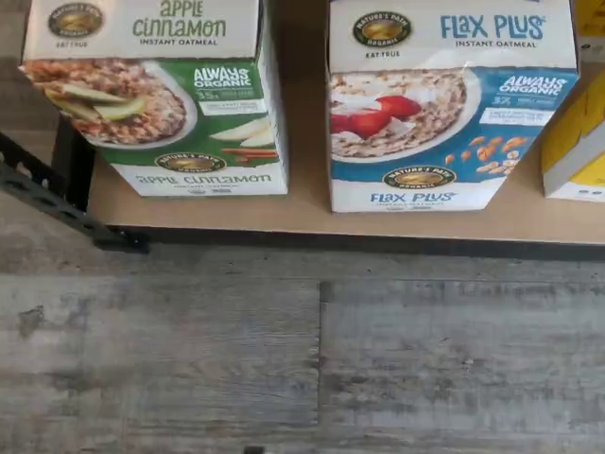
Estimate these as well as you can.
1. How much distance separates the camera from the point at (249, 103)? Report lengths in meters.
0.33 metres
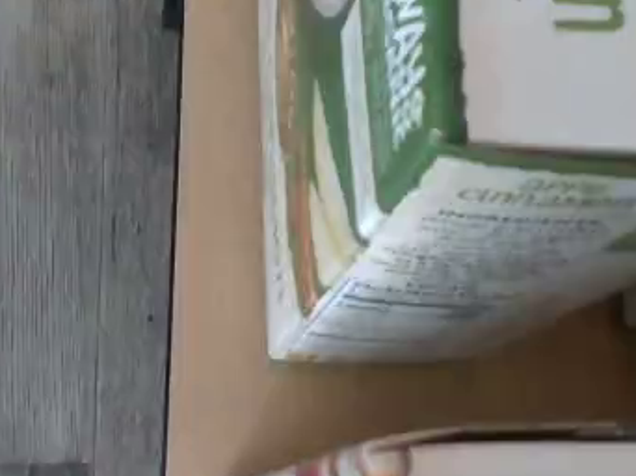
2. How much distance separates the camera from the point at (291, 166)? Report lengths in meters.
0.26 metres
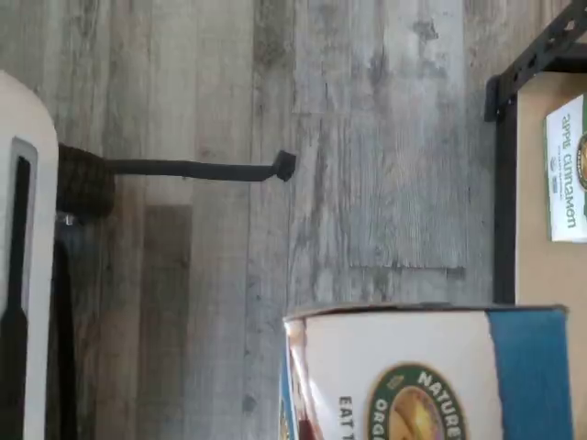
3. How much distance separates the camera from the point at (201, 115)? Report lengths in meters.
0.65 metres
